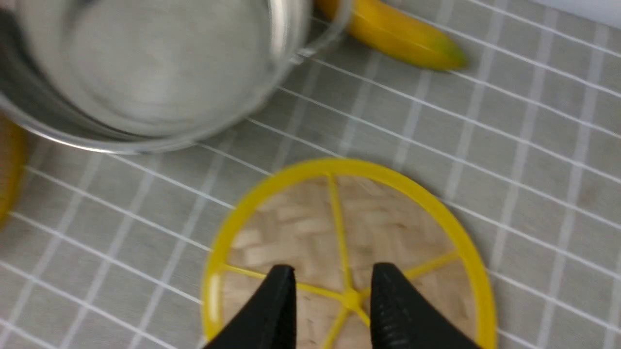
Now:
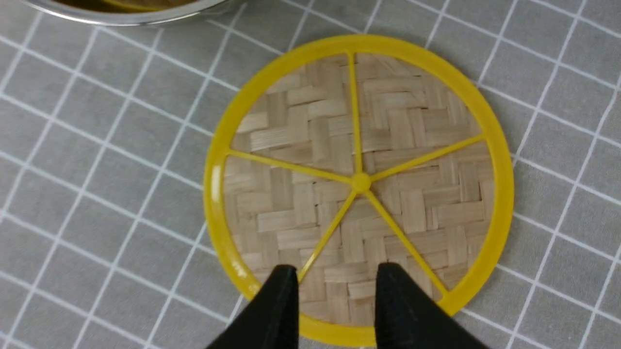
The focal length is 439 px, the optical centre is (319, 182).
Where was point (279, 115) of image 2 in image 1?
[270, 231]
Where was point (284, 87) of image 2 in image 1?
[273, 206]
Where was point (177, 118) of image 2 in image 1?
[175, 233]
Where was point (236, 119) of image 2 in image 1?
[231, 235]
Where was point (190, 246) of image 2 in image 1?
out of view
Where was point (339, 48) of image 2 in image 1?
[322, 170]
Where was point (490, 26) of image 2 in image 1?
[453, 151]
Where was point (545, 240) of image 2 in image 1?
out of view
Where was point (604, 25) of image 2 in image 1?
[553, 151]
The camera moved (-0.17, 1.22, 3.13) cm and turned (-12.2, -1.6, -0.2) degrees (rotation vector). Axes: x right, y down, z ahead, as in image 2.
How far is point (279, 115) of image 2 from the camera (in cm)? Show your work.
Same point in image 1: (270, 231)
Lens distortion: small
With the camera's turn undone = (270, 231) rotated by (12.2, 1.6, 0.2) degrees = (282, 137)
Disparity in y = 137 − 115 = 22 px
Pixels from centre = 137 − 182 = -45 px
Depth = (focal length × move down − pixels from centre × move ahead) ÷ disparity = (439 × 1.22 − (-45) × 3.13) ÷ 22 = (535.58 − (-140.85)) ÷ 22 = 676.43 ÷ 22 = 30.7 cm
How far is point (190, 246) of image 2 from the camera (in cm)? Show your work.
Same point in image 1: out of view, so can't triangulate
Depth ≈ 33.3 cm
